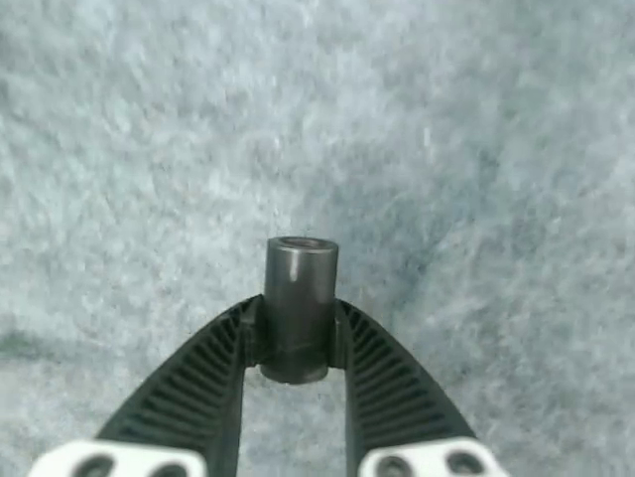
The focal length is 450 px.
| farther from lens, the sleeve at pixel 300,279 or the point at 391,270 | the point at 391,270 |
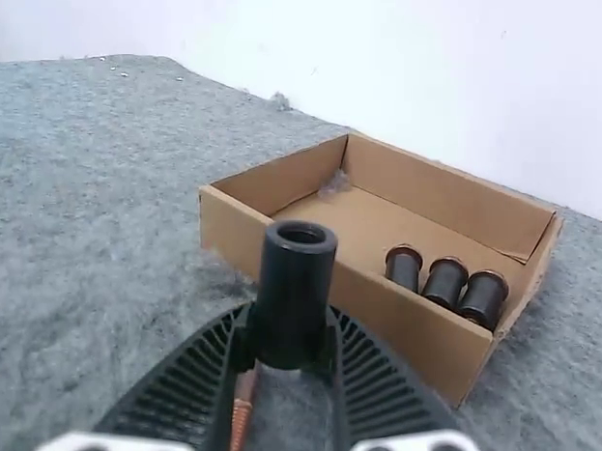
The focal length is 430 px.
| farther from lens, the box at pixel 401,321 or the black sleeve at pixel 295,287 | the box |
